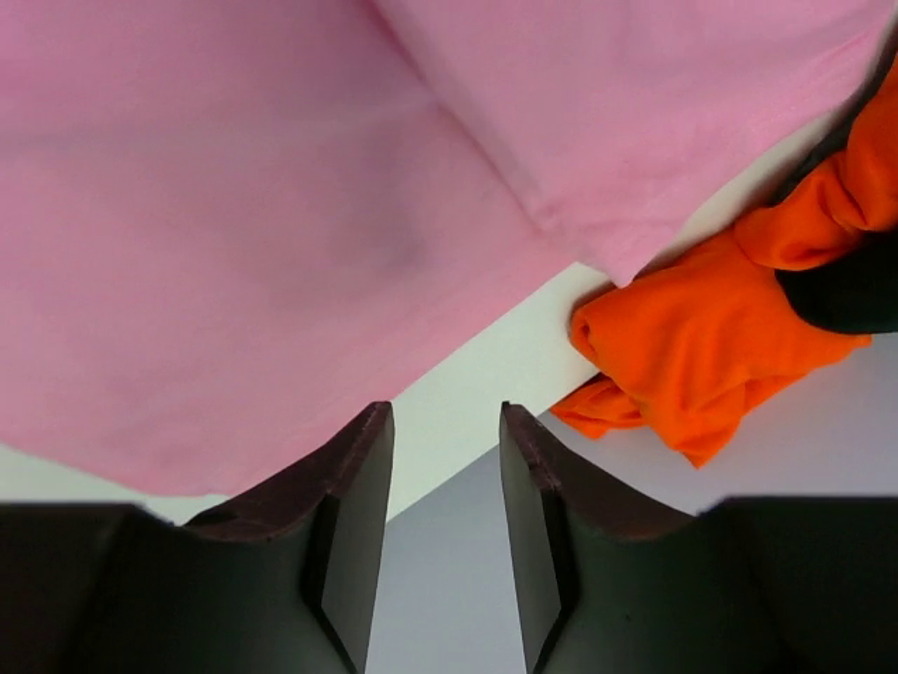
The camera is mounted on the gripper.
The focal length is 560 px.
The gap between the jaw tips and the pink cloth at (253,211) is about 3.1 inches.
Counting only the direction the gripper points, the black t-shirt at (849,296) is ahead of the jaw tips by 3.6 inches.
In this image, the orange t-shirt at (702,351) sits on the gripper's right.
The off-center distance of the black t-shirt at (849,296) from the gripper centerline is 7.1 inches to the right.
